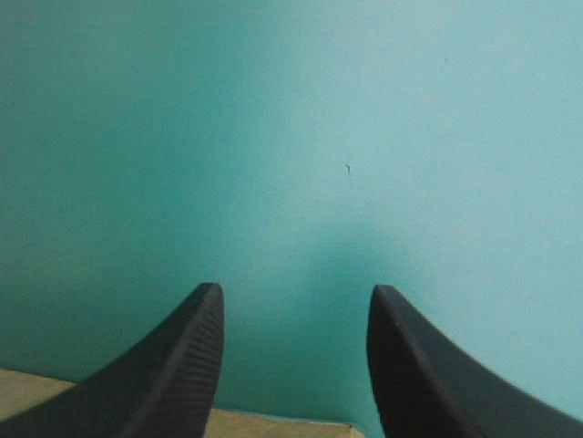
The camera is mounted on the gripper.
Q1. Please tell me the depth of the teal-green cover near [365, 137] as seen from the camera. Measure in centimeters. Just the number.
A1. 28.2

